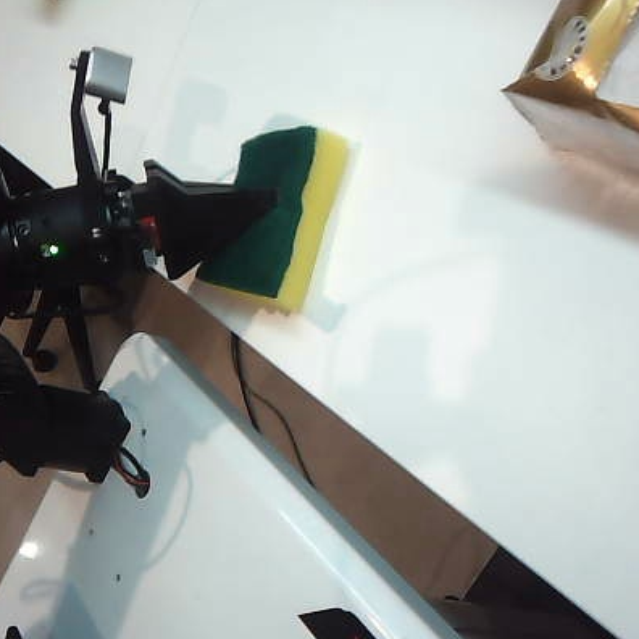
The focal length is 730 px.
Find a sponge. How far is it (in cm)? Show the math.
Pixel: (297, 162)
Edges: (248, 292), (307, 126)
Span in pixels = √((307 − 248)² + (292 − 126)²) = 176 px
Actual span ≈ 10.5 cm
Distance = focal length × actual span ÷ span in pixels = 730 × 10.5 ÷ 176 = 43.6 cm
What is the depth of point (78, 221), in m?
0.415
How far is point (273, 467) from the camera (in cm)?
45.0
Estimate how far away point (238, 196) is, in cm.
44.2
